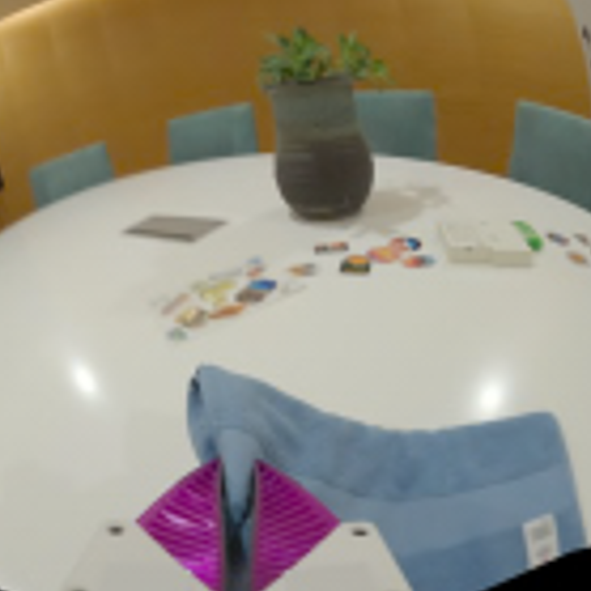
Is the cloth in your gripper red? No, the cloth is blue.
how far apart the light blue towel at (406, 474) and the white round table at (65, 359) Approx. 18.7in.
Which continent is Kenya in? Africa
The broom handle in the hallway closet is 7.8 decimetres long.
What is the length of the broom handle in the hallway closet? The broom handle is 7.8 decimetres long.
How far away from the viewer does the white round table at (65, 359) sit? Approx. 18.3in.
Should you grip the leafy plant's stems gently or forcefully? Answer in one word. Gently
Please determine whether the light blue towel at (406, 474) is closer to the camera than the potted plant at (321, 125). Answer yes or no. Yes.
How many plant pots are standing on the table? There is one plant pot on the table.
